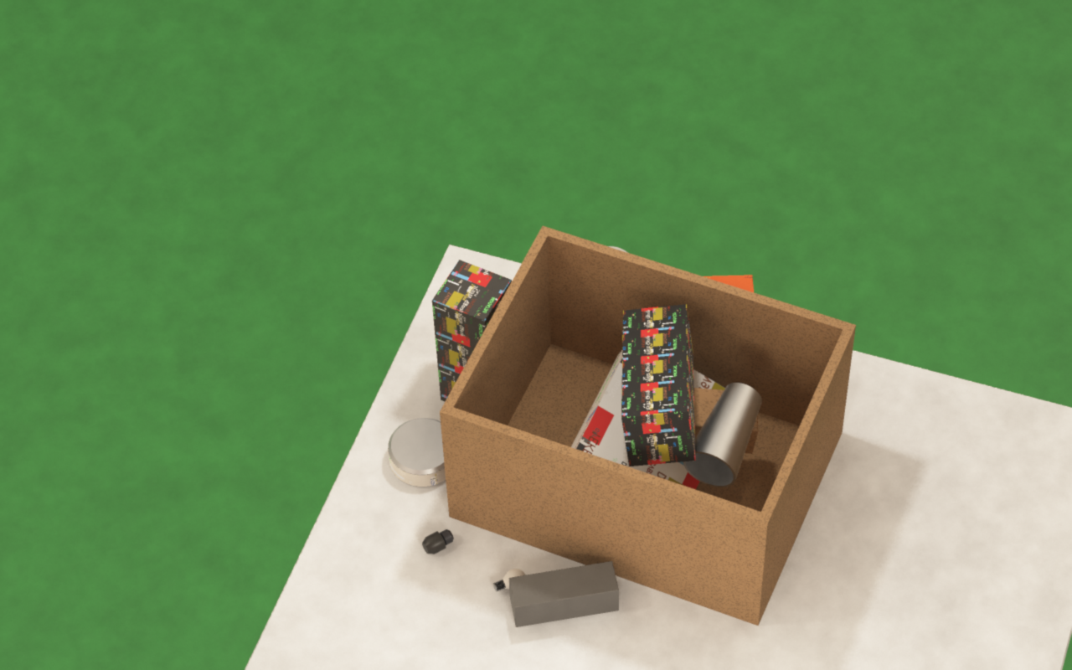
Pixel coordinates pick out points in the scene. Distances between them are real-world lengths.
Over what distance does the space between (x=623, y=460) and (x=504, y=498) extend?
15.0 centimetres

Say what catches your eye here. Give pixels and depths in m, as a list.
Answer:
- box [657,386]: 2.905 m
- can [418,452]: 3.100 m

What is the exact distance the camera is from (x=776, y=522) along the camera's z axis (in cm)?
286.7

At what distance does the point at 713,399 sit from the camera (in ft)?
9.929

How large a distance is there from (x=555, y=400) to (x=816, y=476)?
1.150 ft

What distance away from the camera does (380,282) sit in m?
4.400

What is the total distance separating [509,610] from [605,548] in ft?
0.443

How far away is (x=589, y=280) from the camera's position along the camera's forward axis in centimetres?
310.0

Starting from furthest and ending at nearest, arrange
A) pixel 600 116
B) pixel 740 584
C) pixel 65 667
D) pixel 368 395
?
pixel 600 116 > pixel 368 395 > pixel 65 667 > pixel 740 584

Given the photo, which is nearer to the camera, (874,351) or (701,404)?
(701,404)

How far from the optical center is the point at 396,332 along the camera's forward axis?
4334 mm

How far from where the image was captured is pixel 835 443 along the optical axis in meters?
3.118

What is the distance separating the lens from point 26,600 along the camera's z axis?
4.026 meters

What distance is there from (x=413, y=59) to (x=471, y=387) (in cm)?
186.2

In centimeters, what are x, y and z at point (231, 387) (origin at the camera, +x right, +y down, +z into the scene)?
(-51.3, 8.8, 427.1)

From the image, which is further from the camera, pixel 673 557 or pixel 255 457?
pixel 255 457

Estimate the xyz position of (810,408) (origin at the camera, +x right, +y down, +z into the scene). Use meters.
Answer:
(0.314, 0.084, 2.900)

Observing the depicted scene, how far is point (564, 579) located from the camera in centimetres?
297.2
